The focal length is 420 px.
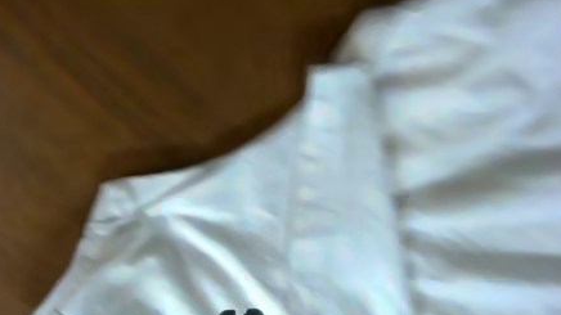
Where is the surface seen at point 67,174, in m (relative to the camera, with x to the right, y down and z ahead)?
(-0.102, 0.008, 0.191)

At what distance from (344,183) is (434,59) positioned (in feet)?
0.260

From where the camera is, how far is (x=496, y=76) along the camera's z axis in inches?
9.34

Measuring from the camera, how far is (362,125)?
222 mm

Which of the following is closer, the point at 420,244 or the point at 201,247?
the point at 201,247

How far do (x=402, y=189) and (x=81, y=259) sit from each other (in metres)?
0.171

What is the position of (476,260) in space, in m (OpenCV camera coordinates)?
(0.114, 0.060, 0.250)

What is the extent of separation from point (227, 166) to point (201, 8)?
7.6 cm

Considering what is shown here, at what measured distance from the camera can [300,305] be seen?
0.224 meters

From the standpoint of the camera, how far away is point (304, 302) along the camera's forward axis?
22.5 centimetres

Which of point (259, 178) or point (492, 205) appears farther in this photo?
point (492, 205)

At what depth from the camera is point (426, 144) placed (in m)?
0.233

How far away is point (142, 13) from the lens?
19.1 centimetres

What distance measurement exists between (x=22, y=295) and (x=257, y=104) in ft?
0.494

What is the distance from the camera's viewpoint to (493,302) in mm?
253

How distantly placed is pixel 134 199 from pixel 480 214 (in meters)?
0.192

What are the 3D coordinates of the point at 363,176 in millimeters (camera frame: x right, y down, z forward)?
(43, 11, 226)

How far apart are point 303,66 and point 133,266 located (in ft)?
0.432

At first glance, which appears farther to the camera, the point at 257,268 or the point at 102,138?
the point at 257,268

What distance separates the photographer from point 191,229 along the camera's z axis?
8.20 inches

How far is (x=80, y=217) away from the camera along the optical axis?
195 millimetres
